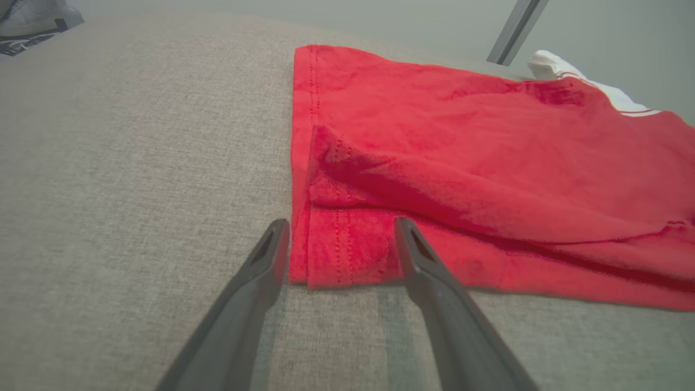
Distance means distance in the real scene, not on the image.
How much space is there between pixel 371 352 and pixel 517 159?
0.159 metres

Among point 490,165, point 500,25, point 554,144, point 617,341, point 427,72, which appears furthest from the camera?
point 500,25

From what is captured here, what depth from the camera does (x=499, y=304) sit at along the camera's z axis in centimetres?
12.4

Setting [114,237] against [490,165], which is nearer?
[114,237]

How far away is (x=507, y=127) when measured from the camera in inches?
7.89

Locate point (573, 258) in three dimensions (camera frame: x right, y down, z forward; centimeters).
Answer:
(12.0, 2.7, 13.6)

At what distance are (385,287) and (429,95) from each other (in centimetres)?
17.0

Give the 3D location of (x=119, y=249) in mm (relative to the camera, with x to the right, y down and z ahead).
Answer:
(-98, 18, 111)

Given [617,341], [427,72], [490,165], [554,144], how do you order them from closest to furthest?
[617,341]
[490,165]
[554,144]
[427,72]

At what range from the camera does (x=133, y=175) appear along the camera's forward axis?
13.3cm

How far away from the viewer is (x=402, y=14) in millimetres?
555

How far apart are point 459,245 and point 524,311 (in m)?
0.044

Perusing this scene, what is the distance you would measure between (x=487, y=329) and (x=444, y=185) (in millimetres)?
73

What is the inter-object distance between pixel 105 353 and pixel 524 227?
0.596 feet

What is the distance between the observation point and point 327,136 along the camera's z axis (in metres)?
0.114

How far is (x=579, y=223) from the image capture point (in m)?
0.134

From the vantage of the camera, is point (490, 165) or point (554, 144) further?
point (554, 144)

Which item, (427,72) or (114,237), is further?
(427,72)

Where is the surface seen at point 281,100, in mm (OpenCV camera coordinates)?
(-47, -77, 189)

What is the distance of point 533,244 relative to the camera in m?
0.134

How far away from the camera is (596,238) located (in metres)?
0.135

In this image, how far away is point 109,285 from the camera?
102 millimetres

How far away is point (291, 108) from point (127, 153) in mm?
101
